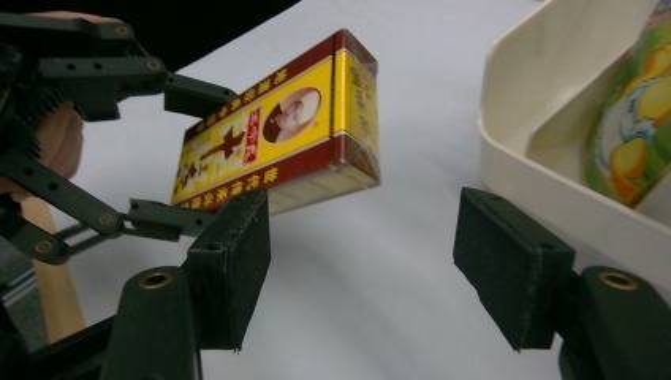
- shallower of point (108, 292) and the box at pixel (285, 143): box at pixel (285, 143)
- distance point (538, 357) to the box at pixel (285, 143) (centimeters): 15.7
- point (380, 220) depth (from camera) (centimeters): 23.2
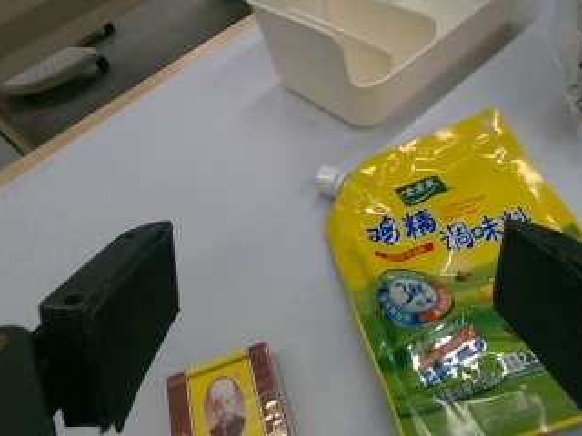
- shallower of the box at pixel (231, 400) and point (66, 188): box at pixel (231, 400)
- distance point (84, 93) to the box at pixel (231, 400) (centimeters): 175.5
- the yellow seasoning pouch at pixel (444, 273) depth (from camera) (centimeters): 23.0
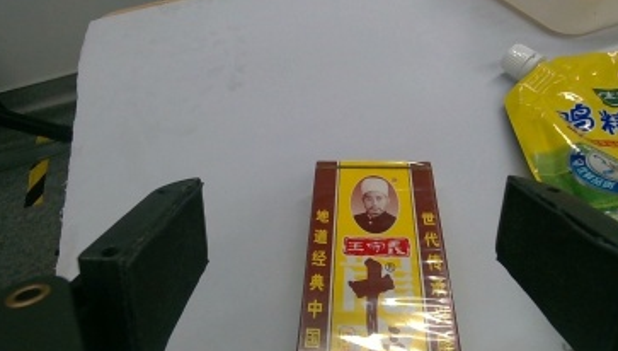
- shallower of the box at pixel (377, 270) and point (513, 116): box at pixel (377, 270)
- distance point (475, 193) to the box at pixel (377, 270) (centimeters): 8.4
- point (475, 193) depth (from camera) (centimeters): 19.8
